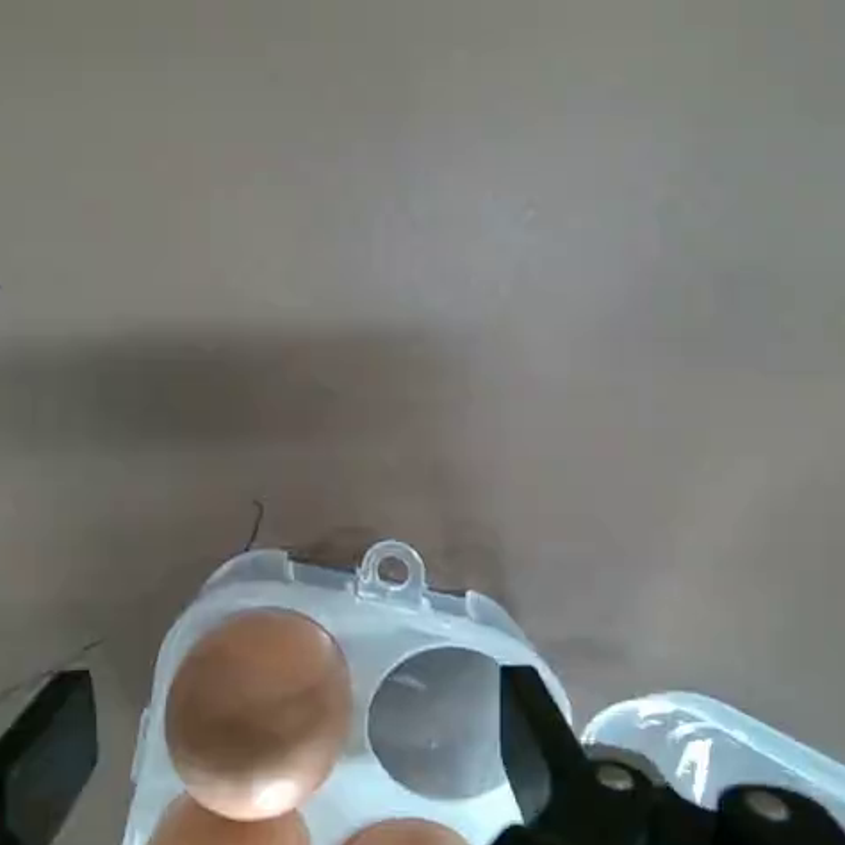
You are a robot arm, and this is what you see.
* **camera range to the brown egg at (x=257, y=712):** 14.7 cm.
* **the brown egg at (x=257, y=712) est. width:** 4.1 cm.
